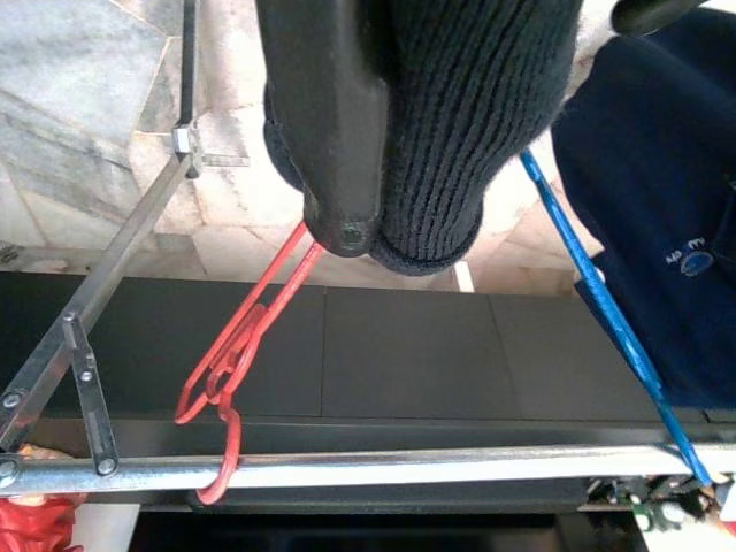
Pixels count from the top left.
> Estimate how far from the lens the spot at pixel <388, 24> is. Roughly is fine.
~6 cm
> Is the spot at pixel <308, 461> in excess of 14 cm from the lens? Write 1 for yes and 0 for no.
1
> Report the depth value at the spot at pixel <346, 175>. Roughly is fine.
~8 cm
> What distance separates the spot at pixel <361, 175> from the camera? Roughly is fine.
~8 cm
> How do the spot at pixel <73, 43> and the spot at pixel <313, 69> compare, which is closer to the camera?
The spot at pixel <313, 69>
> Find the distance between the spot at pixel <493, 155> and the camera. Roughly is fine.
~7 cm
